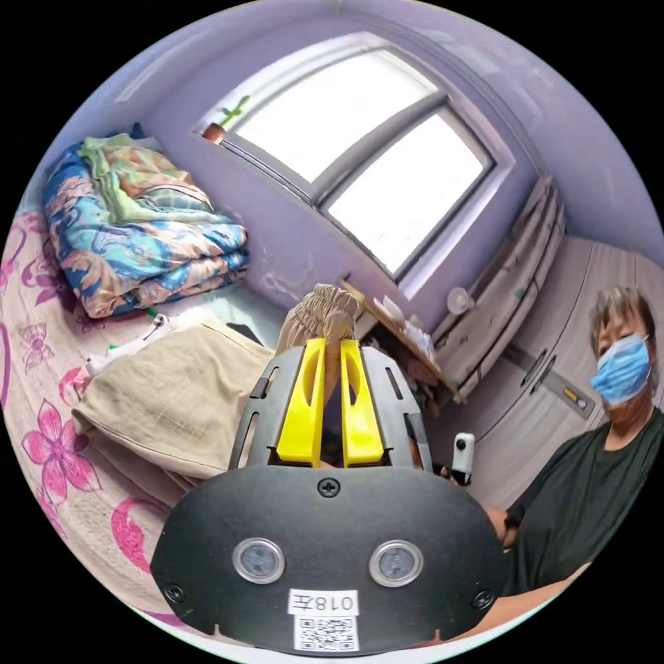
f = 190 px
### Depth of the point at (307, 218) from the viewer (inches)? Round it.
roughly 33 in

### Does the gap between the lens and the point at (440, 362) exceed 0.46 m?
yes

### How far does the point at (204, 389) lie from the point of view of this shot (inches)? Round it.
roughly 14 in

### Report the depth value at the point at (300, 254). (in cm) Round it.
roughly 91 cm

